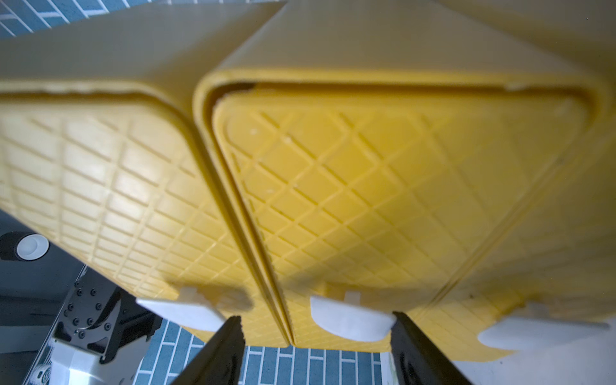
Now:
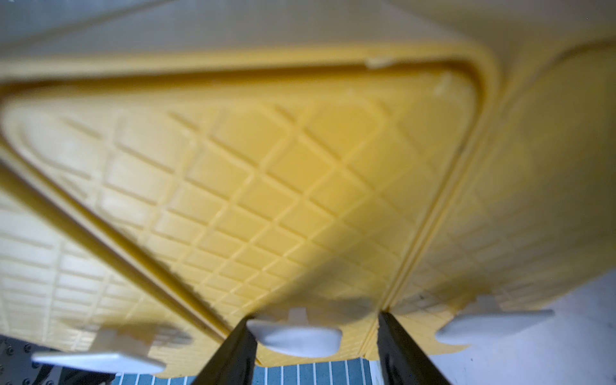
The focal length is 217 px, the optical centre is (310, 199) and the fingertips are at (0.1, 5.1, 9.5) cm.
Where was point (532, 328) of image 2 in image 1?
[583, 339]
